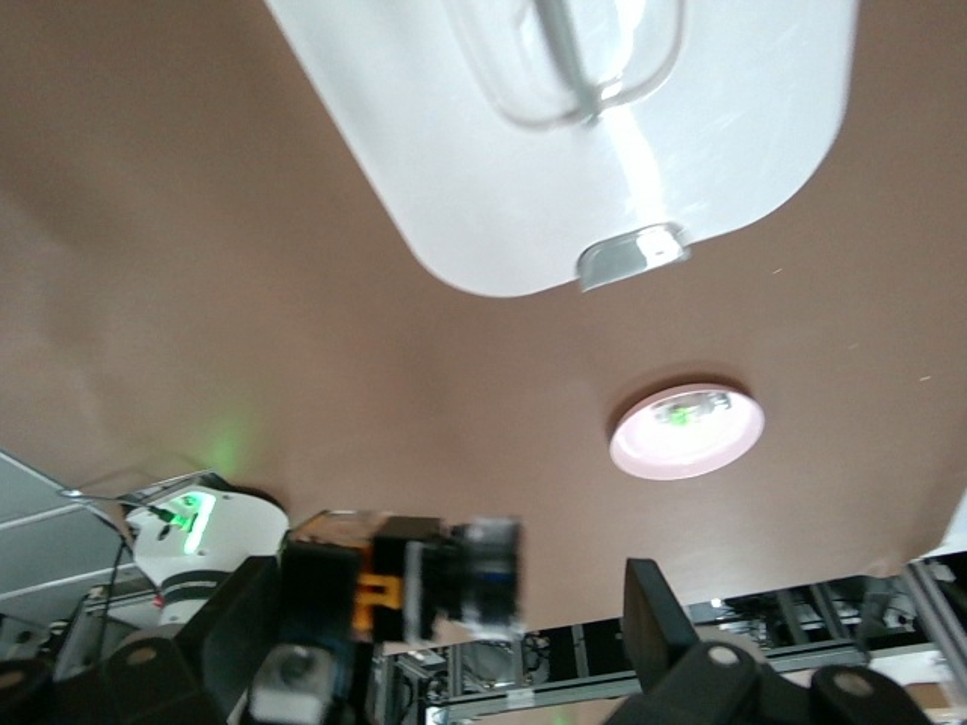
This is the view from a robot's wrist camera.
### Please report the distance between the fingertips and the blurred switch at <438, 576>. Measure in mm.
7 millimetres

